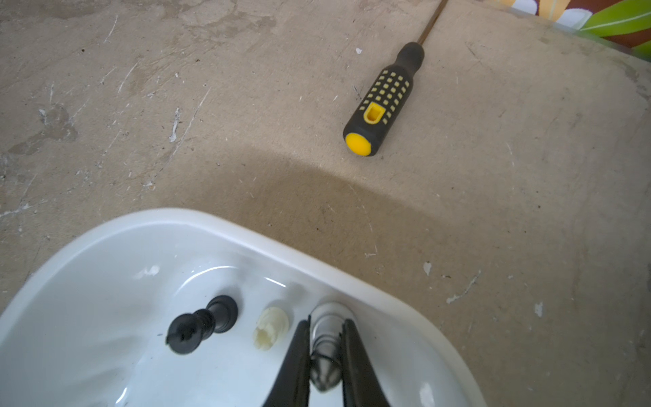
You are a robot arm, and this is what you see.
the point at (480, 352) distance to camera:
5 inches
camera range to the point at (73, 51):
7 inches
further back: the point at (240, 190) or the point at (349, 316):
the point at (240, 190)
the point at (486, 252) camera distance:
6 inches
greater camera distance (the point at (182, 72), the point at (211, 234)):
the point at (182, 72)
